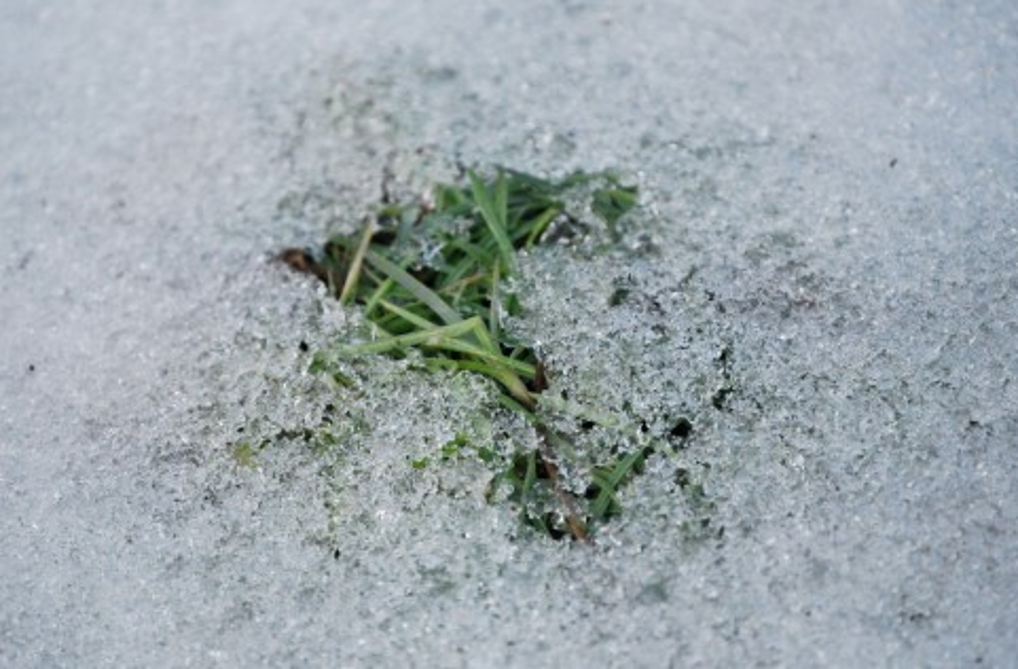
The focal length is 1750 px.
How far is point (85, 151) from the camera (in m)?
0.662
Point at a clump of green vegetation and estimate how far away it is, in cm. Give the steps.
Location: (473, 305)
Opposite edges: (426, 200), (587, 534)
Size in pixels = sqrt((587 - 426)^2 + (534 - 200)^2) = 371 px
Physical size: about 13.0 cm
Depth = focal length * physical size / size in pixels = 1750 * 13.0 / 371 = 61.3 cm
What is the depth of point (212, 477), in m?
0.567
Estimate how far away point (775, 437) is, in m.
0.555
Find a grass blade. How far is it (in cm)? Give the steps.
Location: (496, 217)
Opposite edges: (473, 172), (511, 272)
Size in pixels = sqrt((511 - 473)^2 + (272 - 172)^2) = 107 px
Physical size: about 3.8 cm
Depth = focal length * physical size / size in pixels = 1750 * 3.8 / 107 = 62.1 cm
